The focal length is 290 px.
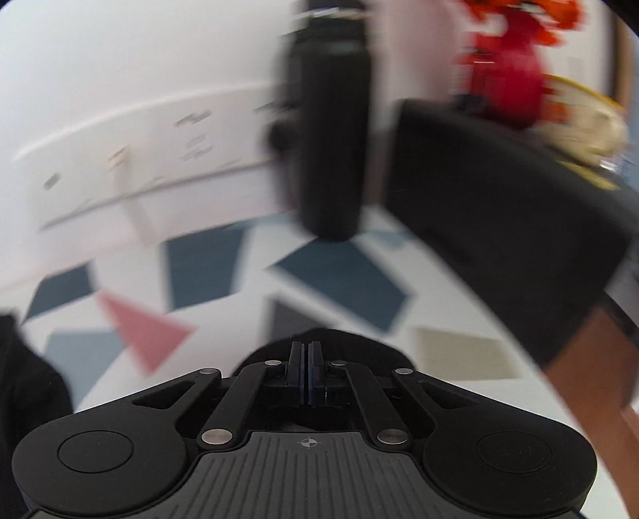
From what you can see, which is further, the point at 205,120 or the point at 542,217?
the point at 205,120

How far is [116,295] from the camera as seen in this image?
247mm

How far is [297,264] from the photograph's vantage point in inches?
11.03

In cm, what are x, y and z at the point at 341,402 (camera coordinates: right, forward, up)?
(1.2, 9.1, -4.1)

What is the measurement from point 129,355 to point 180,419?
0.175 meters

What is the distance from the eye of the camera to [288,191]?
35.3cm

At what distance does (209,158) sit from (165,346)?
19.8cm

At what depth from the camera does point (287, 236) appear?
315 mm

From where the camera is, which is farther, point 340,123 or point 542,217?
point 340,123

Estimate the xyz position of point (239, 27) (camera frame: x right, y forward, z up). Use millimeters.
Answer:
(-65, 215, 250)

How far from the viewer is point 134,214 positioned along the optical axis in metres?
0.292

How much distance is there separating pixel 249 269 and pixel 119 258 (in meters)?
0.159

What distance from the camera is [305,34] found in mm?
183

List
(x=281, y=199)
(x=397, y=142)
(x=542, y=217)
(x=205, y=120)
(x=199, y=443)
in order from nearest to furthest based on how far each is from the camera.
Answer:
1. (x=199, y=443)
2. (x=542, y=217)
3. (x=205, y=120)
4. (x=397, y=142)
5. (x=281, y=199)

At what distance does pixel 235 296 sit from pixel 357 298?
0.336 feet

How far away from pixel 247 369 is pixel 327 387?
26mm

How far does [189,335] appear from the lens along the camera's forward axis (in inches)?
8.50

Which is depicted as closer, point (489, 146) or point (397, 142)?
point (489, 146)

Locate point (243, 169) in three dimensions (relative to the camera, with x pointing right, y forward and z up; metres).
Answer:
(-0.069, 0.316, 0.121)

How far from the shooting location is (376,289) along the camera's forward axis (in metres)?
0.254

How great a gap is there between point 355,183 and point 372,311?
0.414 feet

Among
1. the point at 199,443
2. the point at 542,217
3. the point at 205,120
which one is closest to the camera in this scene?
the point at 199,443

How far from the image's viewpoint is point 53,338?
0.664ft
